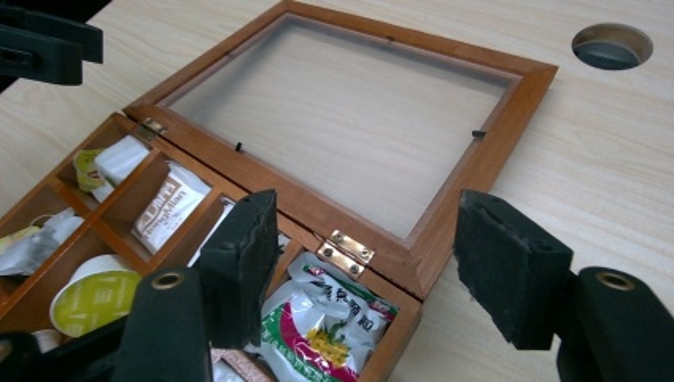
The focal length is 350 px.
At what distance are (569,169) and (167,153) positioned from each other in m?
0.258

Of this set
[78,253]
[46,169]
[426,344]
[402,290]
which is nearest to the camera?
[402,290]

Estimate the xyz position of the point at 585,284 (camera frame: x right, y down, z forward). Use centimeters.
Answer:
(4.7, 1.8, 6.5)

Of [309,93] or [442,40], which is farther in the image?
[309,93]

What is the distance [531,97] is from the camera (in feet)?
0.723

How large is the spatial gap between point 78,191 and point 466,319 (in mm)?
271

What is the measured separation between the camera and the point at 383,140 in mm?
256

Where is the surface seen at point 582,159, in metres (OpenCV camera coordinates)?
(0.156, -0.019, 0.218)

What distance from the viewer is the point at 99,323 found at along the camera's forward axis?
0.198 m

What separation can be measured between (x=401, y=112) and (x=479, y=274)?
7.71 inches

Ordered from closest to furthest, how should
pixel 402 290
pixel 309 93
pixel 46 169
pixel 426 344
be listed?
pixel 402 290 → pixel 426 344 → pixel 309 93 → pixel 46 169

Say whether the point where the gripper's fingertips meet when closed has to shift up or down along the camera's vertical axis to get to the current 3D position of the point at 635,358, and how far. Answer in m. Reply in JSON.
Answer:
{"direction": "down", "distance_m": 0.017}

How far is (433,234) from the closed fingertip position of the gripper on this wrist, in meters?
0.071

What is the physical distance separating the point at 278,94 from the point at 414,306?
22.0 cm

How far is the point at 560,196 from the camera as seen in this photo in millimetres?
210

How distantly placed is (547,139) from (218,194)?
21.5 cm

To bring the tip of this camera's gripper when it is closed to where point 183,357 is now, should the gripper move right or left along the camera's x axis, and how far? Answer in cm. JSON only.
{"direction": "left", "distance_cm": 3.0}

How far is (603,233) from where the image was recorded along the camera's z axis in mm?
195

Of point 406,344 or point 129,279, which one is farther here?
point 129,279

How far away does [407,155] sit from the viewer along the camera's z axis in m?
0.246

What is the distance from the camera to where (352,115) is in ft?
0.898

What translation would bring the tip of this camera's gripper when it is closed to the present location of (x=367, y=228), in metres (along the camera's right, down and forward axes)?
(0.007, 0.013, 0.064)

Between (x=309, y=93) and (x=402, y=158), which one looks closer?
(x=402, y=158)

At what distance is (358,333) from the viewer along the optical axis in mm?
158

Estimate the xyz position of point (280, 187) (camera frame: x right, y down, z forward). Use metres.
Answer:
(-0.032, -0.002, 0.199)

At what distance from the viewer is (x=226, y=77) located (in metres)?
0.329

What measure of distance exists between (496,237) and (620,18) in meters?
0.295
